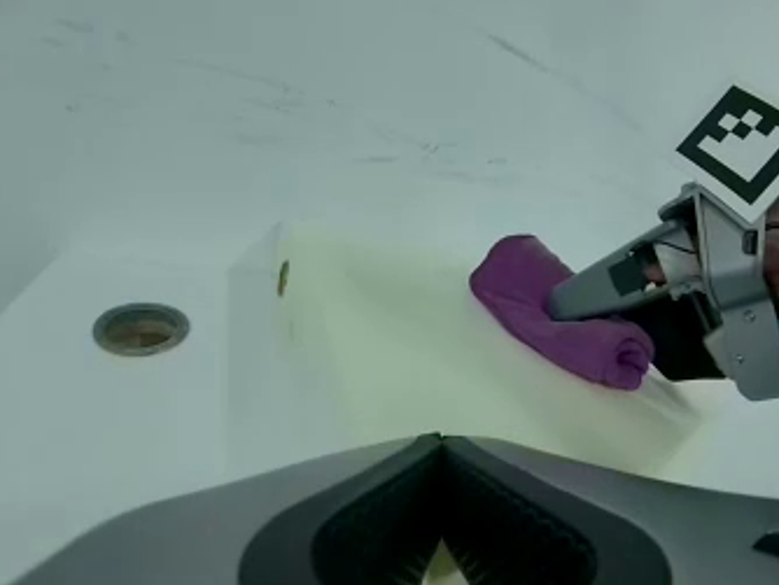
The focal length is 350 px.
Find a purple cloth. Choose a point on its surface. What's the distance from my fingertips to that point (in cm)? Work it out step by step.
Where the fingertips would meet: pixel (465, 436), depth: about 11.0 cm
Purple cloth: pixel (612, 353), depth: about 20.9 cm
Forward = object depth - fingertip depth = 20.9 - 11.0 = 9.9 cm
Right of the fingertips: about 10.1 cm
Down from the fingertips: about -0.3 cm
Distance = sqrt(forward^2 + right^2 + down^2) = sqrt(9.9^2 + 10.1^2 + (-0.3)^2) = 14.1 cm
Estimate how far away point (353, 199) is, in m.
0.354
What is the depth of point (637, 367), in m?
0.206
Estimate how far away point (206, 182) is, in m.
0.280
